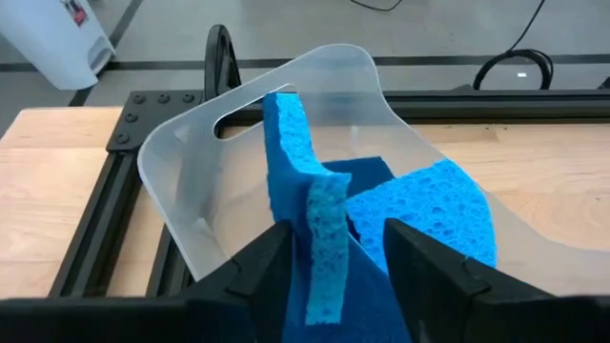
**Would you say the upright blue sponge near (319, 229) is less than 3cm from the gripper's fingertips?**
Yes.

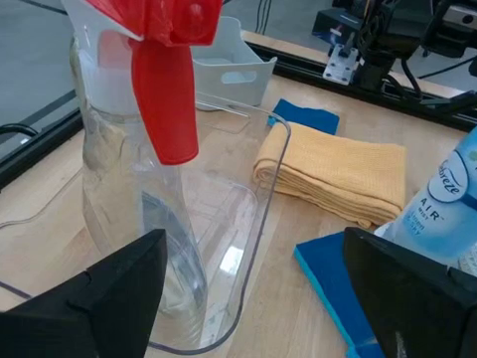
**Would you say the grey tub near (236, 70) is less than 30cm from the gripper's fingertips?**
No.

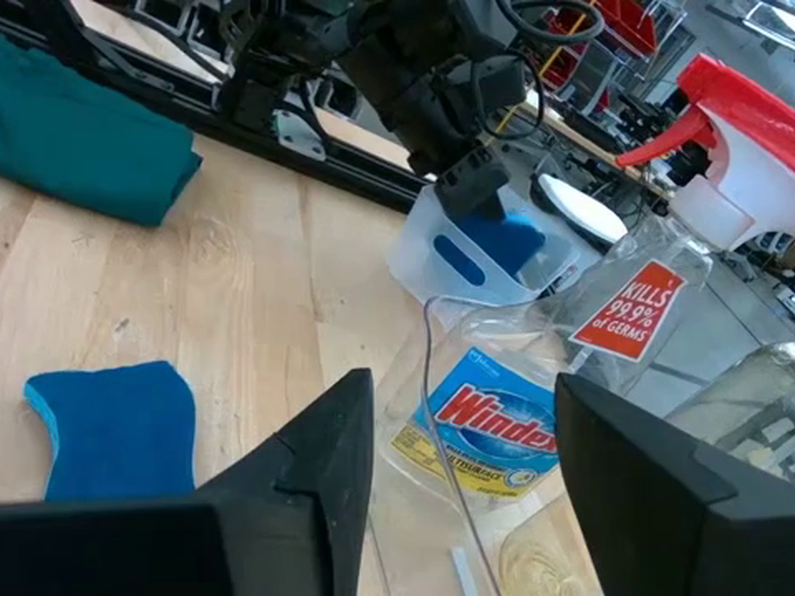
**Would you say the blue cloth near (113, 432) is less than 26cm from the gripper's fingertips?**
Yes.

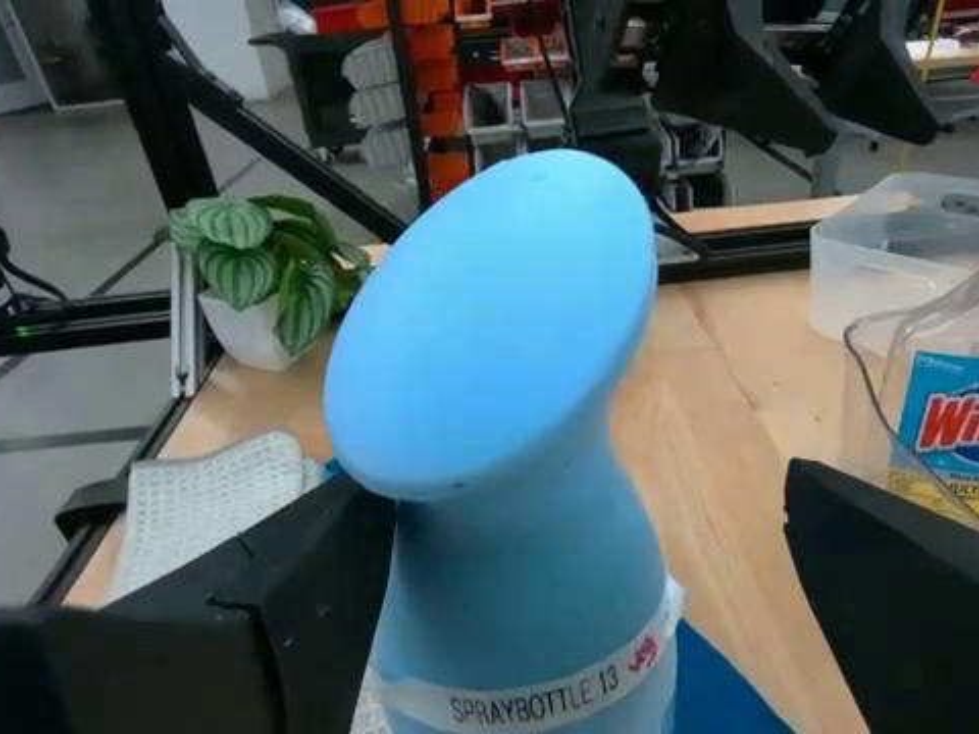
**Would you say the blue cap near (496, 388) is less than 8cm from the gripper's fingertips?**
Yes.

